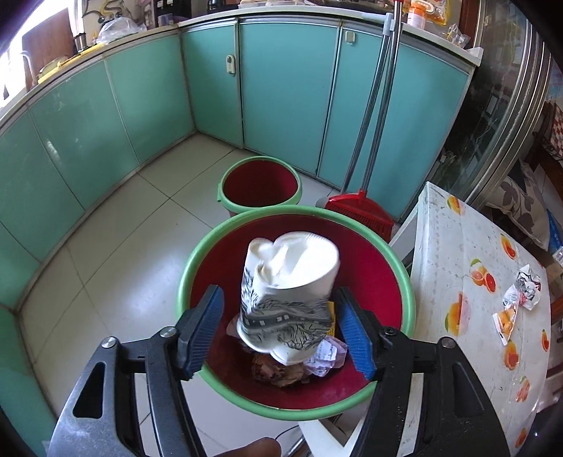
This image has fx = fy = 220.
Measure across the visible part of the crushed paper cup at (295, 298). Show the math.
Real size ≈ 4.3 cm
Edge pixels: (240, 291), (328, 303)
Size in the image = √((328 − 240)² + (303 − 291)²) = 89 px
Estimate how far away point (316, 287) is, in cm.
9.0
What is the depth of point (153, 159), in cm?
107.7
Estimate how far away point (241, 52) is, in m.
0.659
